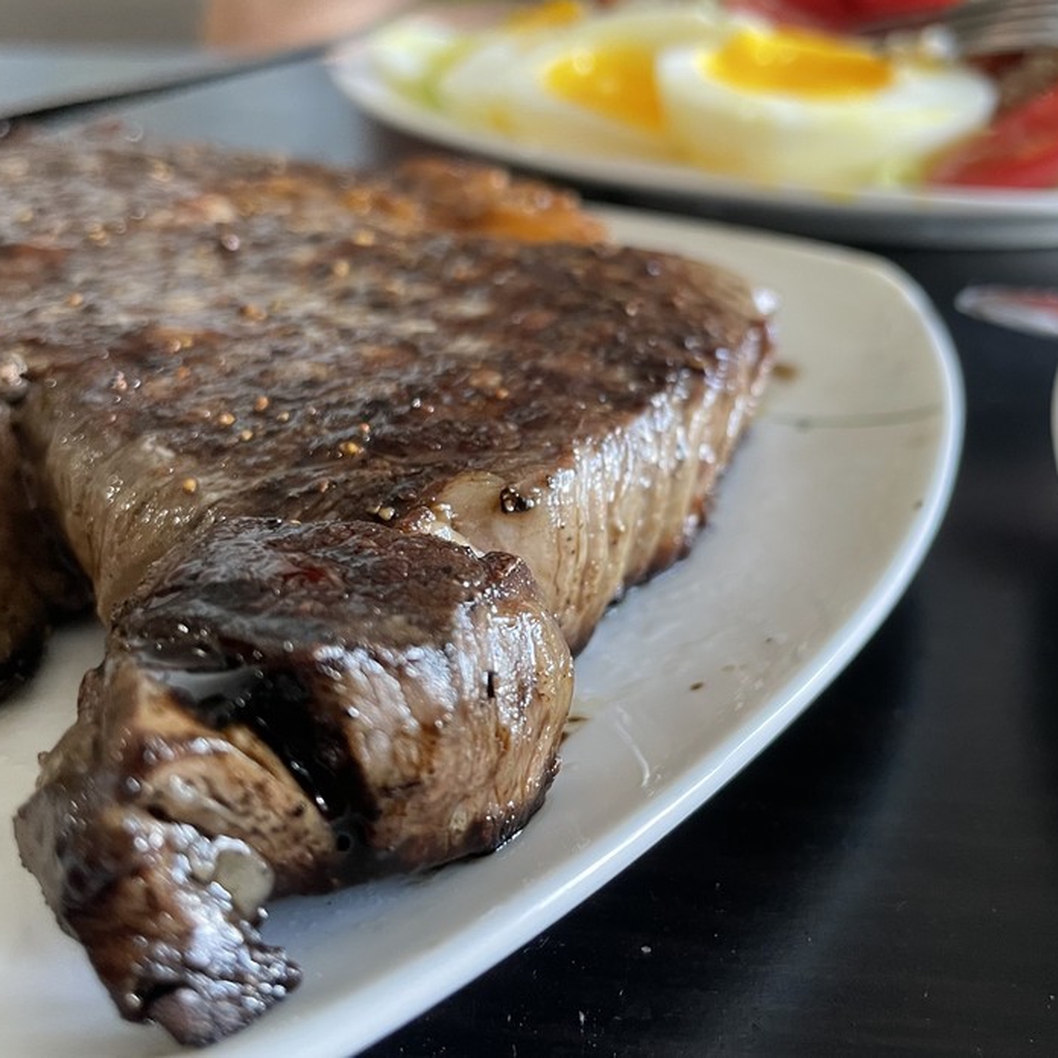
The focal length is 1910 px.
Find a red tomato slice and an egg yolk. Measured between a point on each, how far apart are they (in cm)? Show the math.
Red tomato slice: pixel (1042, 134), depth ≈ 28.4 cm
Egg yolk: pixel (795, 66), depth ≈ 29.9 cm
Gap in the image plane ≈ 3.7 cm
Depth gap = 29.9 - 28.4 = 1.5 cm
Total distance = sqrt(gap in the image plane^2 + depth gap^2) = sqrt(3.7^2 + 1.5^2) = 4.0 cm
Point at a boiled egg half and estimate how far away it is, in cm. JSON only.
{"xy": [815, 108], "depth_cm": 28.6}
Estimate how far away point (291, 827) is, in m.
0.150
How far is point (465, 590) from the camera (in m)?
0.156
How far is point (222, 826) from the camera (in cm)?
14.8
